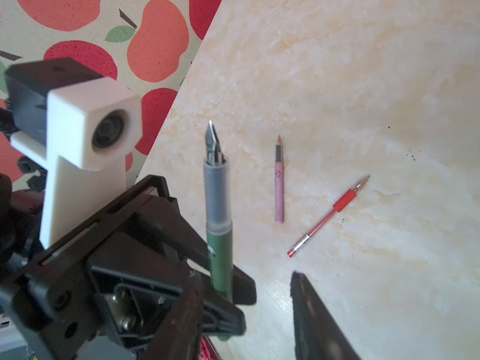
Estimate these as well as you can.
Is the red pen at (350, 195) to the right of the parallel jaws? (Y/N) Y
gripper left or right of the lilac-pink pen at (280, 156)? left
